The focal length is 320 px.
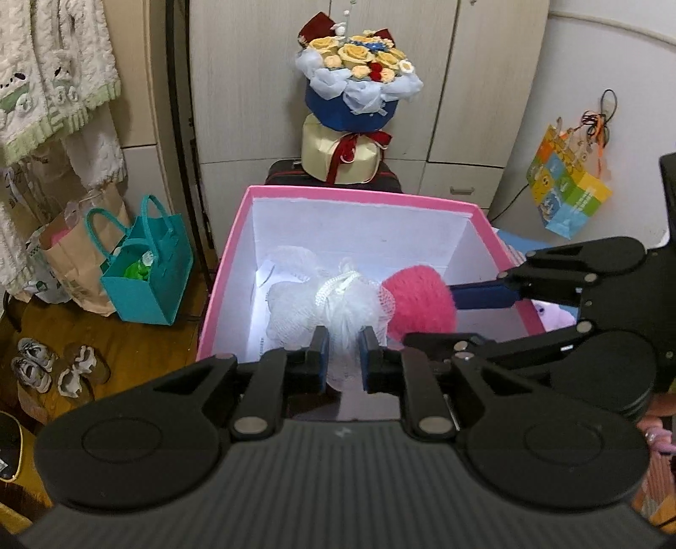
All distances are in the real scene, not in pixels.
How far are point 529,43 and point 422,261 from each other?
967mm

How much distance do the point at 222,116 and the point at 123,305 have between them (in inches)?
23.52

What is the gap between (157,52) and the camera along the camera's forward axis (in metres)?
0.69

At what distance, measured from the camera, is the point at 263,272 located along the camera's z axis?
311 millimetres

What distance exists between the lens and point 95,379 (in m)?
0.77

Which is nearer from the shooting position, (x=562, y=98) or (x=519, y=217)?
(x=562, y=98)

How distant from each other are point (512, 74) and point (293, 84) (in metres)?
0.70

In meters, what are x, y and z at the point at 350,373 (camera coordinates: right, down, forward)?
(0.004, 0.058, 0.154)

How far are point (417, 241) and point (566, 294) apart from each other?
6.52 inches

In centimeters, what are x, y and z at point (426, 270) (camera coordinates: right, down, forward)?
(5.7, 0.7, 20.6)

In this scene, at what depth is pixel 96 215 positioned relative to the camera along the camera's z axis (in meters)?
0.72

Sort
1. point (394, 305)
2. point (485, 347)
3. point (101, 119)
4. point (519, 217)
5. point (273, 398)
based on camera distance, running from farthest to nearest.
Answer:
1. point (519, 217)
2. point (101, 119)
3. point (394, 305)
4. point (485, 347)
5. point (273, 398)

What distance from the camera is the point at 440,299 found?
0.631 feet

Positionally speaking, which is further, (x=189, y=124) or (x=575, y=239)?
(x=189, y=124)

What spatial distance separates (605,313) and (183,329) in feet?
3.73

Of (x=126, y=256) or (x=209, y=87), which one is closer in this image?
(x=209, y=87)

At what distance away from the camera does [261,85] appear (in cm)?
72.4

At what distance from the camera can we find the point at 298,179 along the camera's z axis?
2.510ft

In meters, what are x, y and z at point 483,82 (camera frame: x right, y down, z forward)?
(0.448, -0.558, 0.805)

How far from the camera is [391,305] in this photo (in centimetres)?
18.1

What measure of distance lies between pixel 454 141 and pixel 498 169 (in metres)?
0.25

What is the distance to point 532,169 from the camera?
0.83 m

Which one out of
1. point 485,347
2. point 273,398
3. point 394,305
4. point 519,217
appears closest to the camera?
point 273,398
